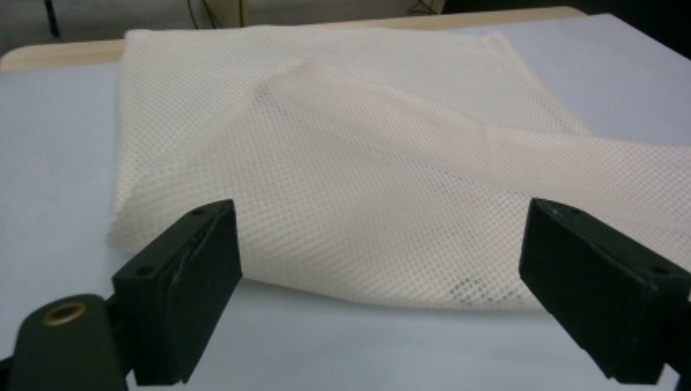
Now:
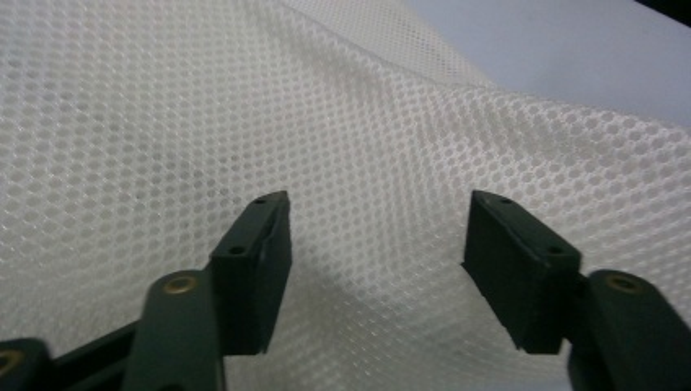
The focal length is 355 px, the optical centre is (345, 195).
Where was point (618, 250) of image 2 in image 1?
out of view
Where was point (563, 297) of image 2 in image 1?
on the gripper
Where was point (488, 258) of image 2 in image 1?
on the gripper
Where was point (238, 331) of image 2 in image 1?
on the gripper
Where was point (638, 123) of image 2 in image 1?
out of view
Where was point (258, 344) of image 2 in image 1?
on the gripper
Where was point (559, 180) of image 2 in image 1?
out of view
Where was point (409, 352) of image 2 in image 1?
out of view
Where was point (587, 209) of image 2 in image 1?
out of view
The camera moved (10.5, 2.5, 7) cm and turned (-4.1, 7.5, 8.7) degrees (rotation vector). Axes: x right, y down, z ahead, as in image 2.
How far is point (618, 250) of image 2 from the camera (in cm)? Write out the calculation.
In image 1: out of view, so can't triangulate
Estimated depth ≈ 13.5 cm
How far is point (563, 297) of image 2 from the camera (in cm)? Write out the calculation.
In image 1: it moves with the camera, so can't triangulate
Estimated depth ≈ 7.6 cm
